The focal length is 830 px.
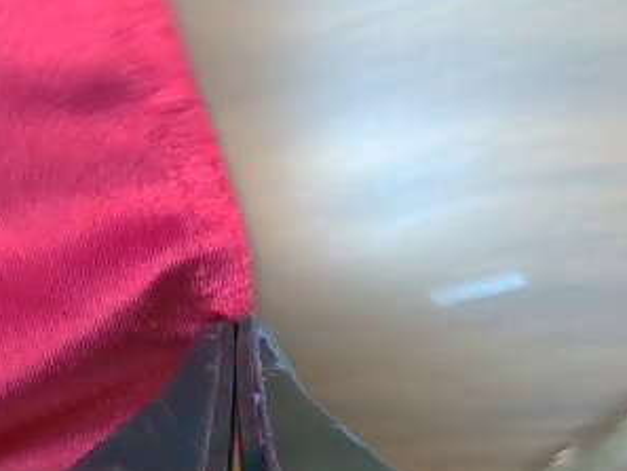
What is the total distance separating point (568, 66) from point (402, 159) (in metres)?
0.033

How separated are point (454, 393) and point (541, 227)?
37 mm

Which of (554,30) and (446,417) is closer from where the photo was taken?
(554,30)

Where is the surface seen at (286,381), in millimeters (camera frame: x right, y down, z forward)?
(-4, 20, 114)

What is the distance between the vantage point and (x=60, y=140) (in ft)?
0.456

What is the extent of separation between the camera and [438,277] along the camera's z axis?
0.160 meters

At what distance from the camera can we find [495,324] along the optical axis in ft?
0.541

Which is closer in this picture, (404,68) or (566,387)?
(404,68)

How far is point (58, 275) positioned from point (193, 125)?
0.118 feet

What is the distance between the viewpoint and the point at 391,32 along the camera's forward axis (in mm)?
144

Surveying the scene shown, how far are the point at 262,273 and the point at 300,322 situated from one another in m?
0.013

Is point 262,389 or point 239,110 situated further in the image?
point 239,110

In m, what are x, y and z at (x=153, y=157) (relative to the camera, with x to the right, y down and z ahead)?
(-0.028, -0.013, 0.142)

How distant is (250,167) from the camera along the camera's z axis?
147mm

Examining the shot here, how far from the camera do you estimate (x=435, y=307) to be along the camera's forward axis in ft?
0.531

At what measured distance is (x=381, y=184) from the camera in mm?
152

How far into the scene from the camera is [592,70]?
5.98 inches

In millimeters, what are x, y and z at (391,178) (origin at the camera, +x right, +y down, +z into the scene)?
(14, -10, 152)

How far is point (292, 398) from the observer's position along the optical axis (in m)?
0.108

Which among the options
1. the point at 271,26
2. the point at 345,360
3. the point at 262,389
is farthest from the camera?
the point at 345,360

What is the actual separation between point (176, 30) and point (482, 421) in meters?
0.098

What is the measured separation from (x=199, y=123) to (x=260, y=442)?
6.7 cm

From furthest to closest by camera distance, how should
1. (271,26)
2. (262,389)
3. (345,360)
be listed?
(345,360)
(271,26)
(262,389)
